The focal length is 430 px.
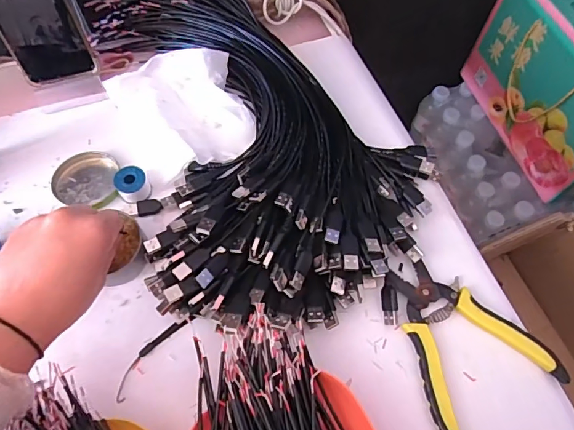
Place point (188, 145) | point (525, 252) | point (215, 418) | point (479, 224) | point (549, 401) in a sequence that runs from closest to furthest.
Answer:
point (215, 418), point (549, 401), point (188, 145), point (525, 252), point (479, 224)

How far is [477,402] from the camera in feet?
1.14

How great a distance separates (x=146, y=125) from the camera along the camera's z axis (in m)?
0.45

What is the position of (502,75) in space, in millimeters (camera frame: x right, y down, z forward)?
(387, -250, 761)

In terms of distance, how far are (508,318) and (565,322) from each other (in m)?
0.35

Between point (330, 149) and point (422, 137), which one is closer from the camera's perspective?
point (330, 149)

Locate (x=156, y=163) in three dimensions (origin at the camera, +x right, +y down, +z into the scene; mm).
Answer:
(-133, -53, 433)

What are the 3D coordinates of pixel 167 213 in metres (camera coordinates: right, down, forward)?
(-0.116, -0.001, 0.415)

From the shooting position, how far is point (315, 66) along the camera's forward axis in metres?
0.51

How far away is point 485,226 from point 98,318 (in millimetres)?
637

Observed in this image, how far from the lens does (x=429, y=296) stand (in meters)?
0.37

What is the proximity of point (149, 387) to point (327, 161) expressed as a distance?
9.89 inches

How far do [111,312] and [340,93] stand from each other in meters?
0.33

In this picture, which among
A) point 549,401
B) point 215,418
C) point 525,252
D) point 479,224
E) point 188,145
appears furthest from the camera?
point 479,224

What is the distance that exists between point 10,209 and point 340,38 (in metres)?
0.42

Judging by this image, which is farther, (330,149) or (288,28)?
(288,28)

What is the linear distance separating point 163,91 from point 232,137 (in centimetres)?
9.3

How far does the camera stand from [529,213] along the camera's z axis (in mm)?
740

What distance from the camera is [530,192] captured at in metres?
0.76

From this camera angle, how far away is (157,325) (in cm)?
36.7

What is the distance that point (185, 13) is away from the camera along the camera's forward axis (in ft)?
1.58

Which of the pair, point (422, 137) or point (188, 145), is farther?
point (422, 137)

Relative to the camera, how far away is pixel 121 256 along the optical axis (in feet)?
1.26
